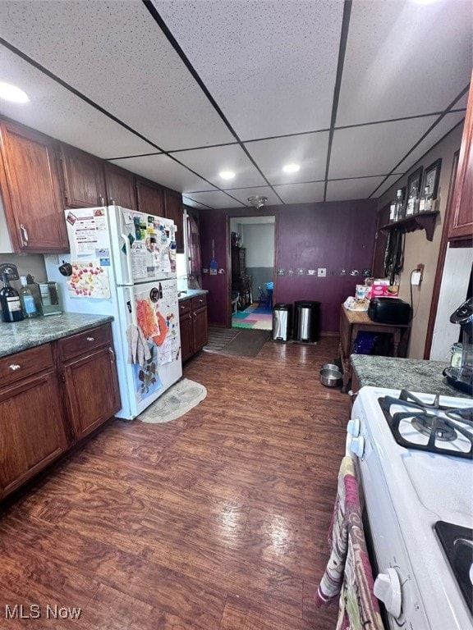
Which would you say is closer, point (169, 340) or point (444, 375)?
point (444, 375)

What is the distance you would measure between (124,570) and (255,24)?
2.36 metres

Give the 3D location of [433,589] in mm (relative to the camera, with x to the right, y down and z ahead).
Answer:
(301, 418, 397)

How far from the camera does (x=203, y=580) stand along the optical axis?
1.16 metres

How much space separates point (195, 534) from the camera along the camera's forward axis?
53.5 inches

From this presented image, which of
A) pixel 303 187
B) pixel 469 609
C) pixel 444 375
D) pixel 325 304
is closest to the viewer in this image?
pixel 469 609

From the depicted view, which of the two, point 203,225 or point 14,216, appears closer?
point 14,216

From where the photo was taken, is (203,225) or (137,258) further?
(203,225)

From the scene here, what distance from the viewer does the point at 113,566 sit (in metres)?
1.21

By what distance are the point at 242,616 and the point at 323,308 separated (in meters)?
4.02

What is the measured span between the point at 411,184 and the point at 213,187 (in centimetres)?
212

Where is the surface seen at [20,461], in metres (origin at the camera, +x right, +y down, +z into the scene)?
(-1.24, 0.84, 1.50)

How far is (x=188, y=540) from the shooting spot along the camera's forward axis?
4.35ft

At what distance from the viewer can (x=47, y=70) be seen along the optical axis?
1233 millimetres

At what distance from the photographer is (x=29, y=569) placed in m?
1.21

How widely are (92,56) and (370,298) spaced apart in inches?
114

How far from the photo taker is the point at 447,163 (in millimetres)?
1829

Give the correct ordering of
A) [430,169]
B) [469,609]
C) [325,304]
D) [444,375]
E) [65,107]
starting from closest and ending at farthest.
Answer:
[469,609] < [444,375] < [65,107] < [430,169] < [325,304]

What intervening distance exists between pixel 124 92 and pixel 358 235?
12.3ft

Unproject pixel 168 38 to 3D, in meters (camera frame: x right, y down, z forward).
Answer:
(-0.28, -1.13, 1.06)

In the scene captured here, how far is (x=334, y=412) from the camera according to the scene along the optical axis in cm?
237

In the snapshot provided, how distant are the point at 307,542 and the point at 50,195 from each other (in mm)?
2758

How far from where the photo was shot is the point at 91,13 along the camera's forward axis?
95 cm
